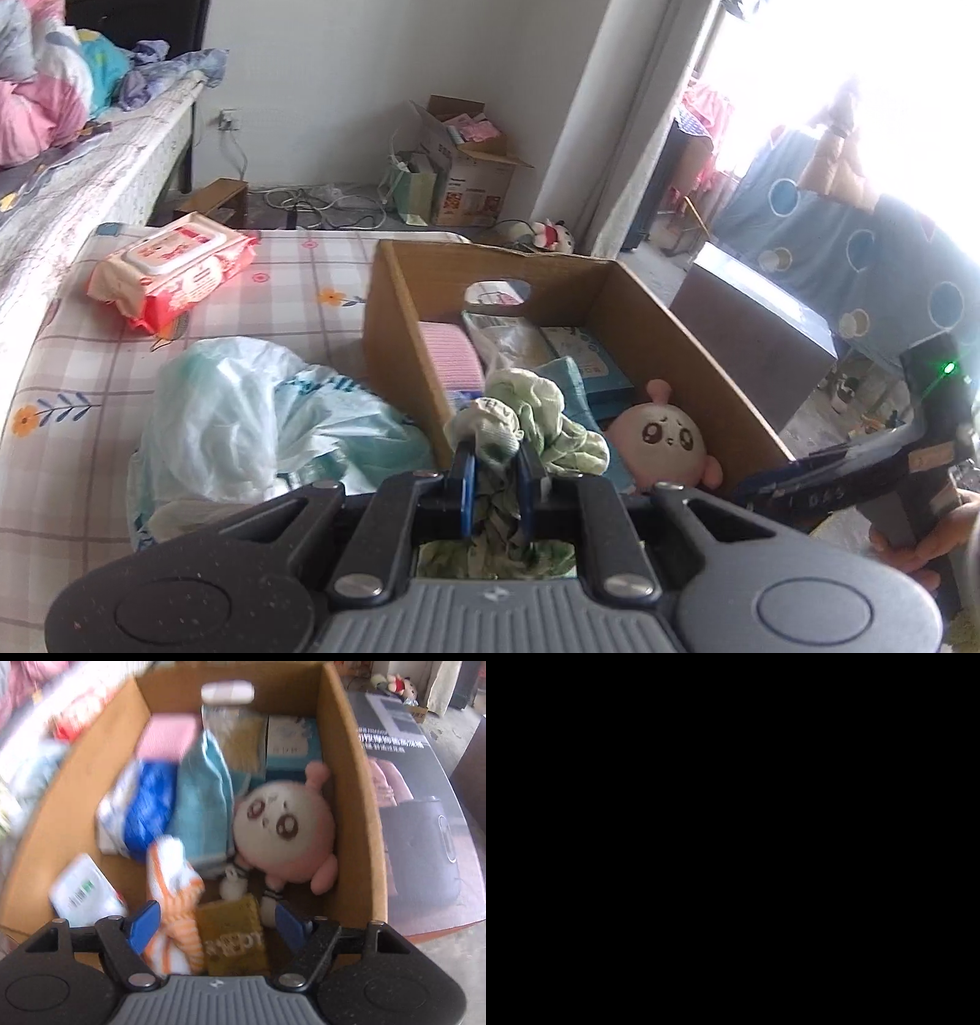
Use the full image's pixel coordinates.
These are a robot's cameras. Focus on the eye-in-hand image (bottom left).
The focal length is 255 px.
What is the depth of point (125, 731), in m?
0.327
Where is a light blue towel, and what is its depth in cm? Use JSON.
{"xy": [207, 808], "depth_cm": 27.0}
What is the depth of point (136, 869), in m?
0.296
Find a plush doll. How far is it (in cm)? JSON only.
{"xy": [285, 828], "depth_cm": 20.7}
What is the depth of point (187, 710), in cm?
37.1
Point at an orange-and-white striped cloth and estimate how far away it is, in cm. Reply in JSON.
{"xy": [172, 876], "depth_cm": 23.4}
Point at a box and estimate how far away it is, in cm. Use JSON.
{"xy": [353, 808], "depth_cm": 17.3}
